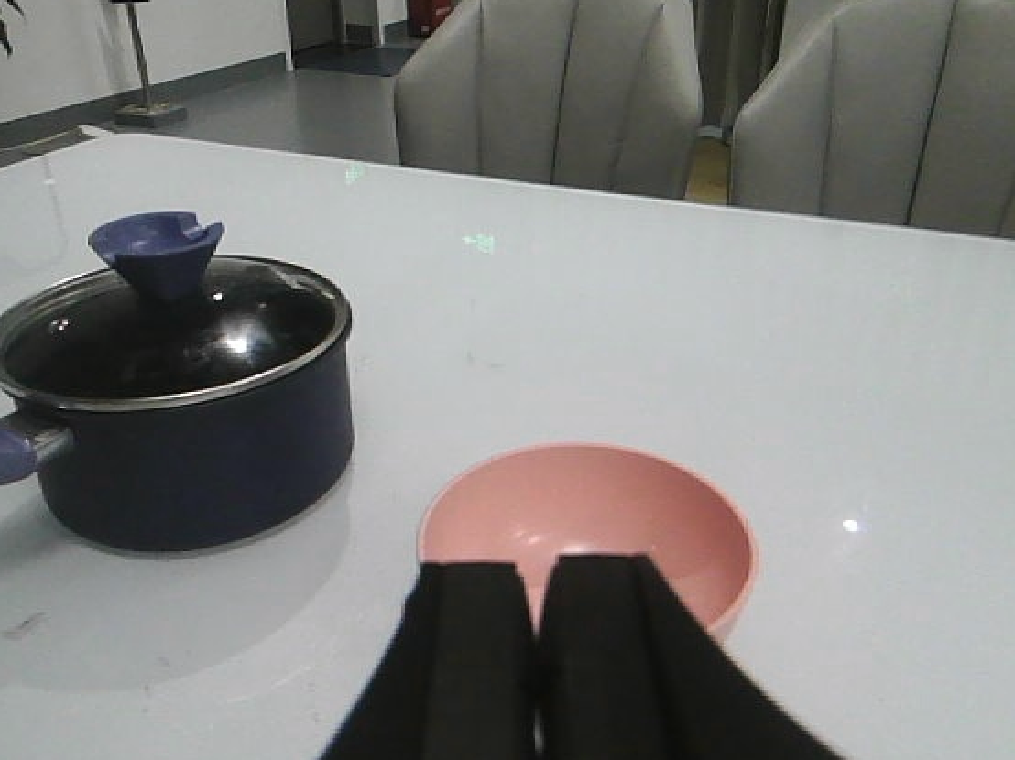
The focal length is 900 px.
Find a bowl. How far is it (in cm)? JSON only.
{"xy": [530, 506], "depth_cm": 41.3}
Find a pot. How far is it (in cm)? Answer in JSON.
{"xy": [176, 381], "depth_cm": 40.3}
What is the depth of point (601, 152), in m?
1.38
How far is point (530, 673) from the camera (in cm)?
9.0
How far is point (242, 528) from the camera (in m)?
0.44
